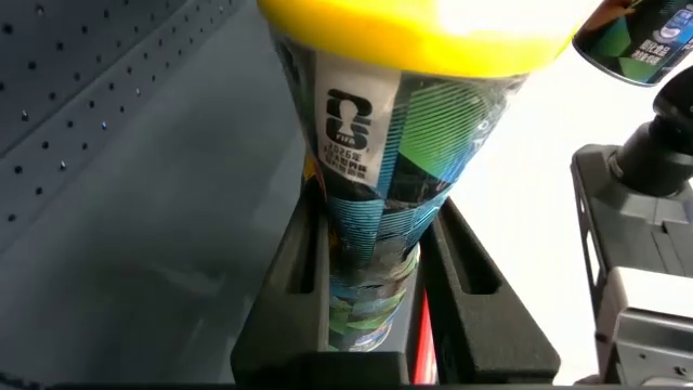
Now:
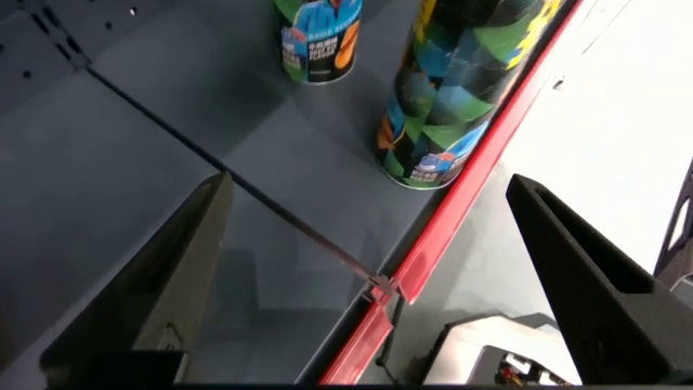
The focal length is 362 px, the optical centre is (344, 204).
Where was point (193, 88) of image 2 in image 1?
[88, 325]
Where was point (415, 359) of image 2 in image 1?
out of view
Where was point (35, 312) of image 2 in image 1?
out of view
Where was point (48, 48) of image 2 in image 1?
out of view
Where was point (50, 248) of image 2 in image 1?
out of view
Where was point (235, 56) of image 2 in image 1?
[134, 262]
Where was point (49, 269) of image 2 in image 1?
out of view
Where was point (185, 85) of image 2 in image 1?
[76, 324]
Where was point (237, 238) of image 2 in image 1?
out of view
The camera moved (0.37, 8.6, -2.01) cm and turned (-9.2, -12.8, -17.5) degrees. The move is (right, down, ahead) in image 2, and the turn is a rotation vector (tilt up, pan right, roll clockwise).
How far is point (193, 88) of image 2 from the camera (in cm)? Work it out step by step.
Match in image 1: (88, 325)
Lens distortion: small
Corrected for the turn = (88, 325) rotated by (9.2, 12.8, 17.5) degrees = (185, 195)
Shift in y = 195 − 88 = 107 px
Pixels from centre = 195 − 204 = -9 px
Depth = (focal length × move down − pixels from centre × move ahead) / shift = (362 × 8.6 − (-9) × (-2.01)) / 107 = (3113.2 − 18.09) / 107 = 3095.11 / 107 = 28.9 cm
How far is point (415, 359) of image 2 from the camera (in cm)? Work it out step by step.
Match in image 1: out of view, so can't triangulate
Depth by eye ≈ 106.6 cm
